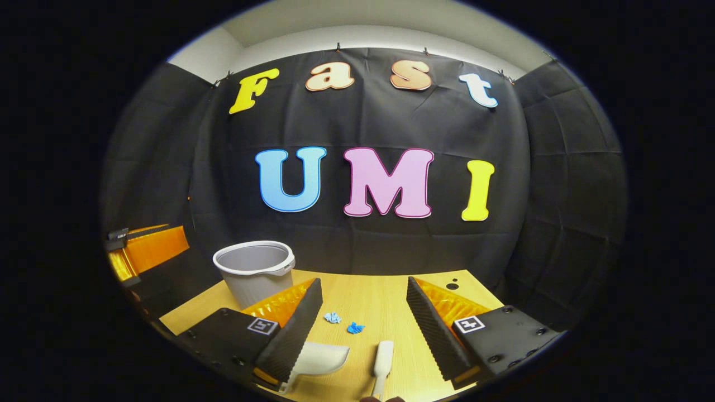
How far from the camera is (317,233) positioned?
696 millimetres

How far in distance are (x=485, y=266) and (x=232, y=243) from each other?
1280mm

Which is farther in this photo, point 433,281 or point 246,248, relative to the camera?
point 433,281

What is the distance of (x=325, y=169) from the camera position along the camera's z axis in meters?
0.652

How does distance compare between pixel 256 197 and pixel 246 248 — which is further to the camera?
pixel 256 197

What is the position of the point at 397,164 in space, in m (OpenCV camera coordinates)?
(0.144, -0.172, 0.629)

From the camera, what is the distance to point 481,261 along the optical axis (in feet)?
2.227

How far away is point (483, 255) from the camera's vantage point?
67.2 cm

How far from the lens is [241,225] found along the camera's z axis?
2.347 ft

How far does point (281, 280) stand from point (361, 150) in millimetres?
542

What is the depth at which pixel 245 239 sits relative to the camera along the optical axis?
726 mm

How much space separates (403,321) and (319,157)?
0.705 meters

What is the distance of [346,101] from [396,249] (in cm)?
71.3

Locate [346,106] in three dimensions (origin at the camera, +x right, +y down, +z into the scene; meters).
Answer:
(-0.051, -0.448, 0.606)

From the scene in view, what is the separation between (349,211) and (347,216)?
0.022 m

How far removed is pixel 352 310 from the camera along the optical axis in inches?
19.06

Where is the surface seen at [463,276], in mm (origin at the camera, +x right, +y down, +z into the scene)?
(472, 364, 645)

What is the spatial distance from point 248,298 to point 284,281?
11.3 centimetres

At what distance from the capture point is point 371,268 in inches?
28.10

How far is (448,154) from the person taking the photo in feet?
1.998

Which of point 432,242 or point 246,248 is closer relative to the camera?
point 246,248
